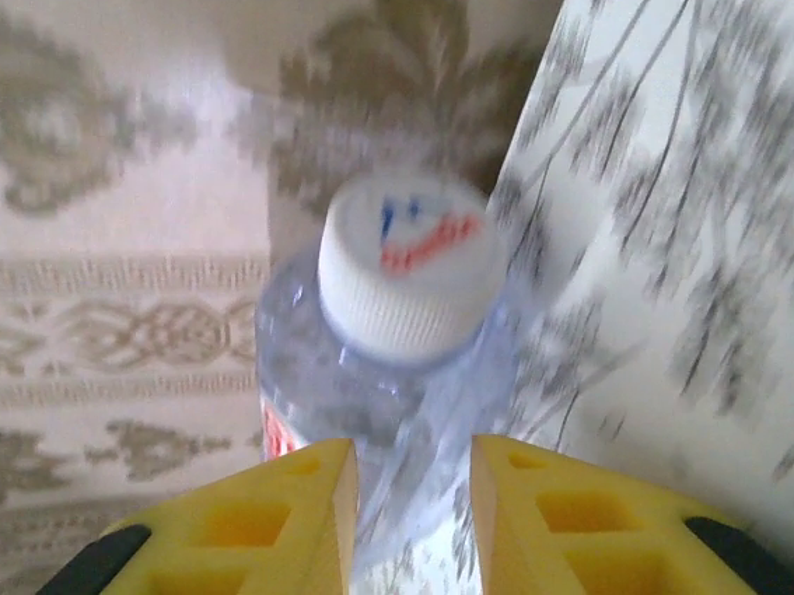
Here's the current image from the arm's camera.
> State the up/down offset of the bottle located at (x=384, y=332) from the gripper's pointing line in the gripper's own frame. Measure in centimeters. No need to be exact. Don't use digits.
two centimetres up
> What's the move from fingertips to the white cap located at (x=412, y=262), per gripper axis? Measure in centimeters. No need to be exact. Don't use digits.
zero centimetres left / three centimetres up / one centimetre forward
> If I'm looking through this camera, how far away is the bottle located at (x=384, y=332)? Measure in centimeters. No need to be exact. Don't use digits.
nine centimetres
